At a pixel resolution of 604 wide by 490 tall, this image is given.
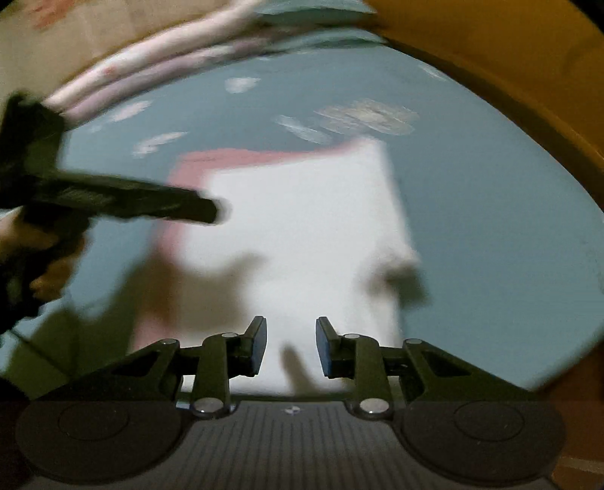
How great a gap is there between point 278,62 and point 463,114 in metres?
0.58

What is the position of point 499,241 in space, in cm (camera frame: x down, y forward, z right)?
(-1.7, 23.3, 21.5)

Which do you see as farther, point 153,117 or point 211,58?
point 211,58

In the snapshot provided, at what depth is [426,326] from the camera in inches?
7.83

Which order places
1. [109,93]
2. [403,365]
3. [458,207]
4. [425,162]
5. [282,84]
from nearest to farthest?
[403,365], [458,207], [425,162], [282,84], [109,93]

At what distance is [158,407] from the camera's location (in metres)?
0.05

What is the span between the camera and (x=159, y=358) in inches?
2.93

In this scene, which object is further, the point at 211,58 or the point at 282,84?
the point at 211,58

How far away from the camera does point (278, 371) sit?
0.17 meters

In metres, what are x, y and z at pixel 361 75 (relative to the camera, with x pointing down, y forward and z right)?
(-0.437, 0.552, 0.166)

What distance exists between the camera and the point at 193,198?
163 mm

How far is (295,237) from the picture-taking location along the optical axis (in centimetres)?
22.6

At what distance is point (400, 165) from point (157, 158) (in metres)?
0.40

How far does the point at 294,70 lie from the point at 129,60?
26.73 inches

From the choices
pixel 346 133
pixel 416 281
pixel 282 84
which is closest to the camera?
pixel 416 281

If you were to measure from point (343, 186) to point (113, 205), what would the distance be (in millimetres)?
188

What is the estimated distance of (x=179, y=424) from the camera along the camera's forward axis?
0.161 ft

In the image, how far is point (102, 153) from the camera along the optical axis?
525 mm

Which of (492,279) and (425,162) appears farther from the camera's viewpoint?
(425,162)

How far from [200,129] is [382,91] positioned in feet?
1.22

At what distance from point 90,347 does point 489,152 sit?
1.875 feet

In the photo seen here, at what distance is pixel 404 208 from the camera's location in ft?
0.91

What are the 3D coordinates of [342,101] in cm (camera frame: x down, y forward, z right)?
(-29.2, 46.1, 9.3)
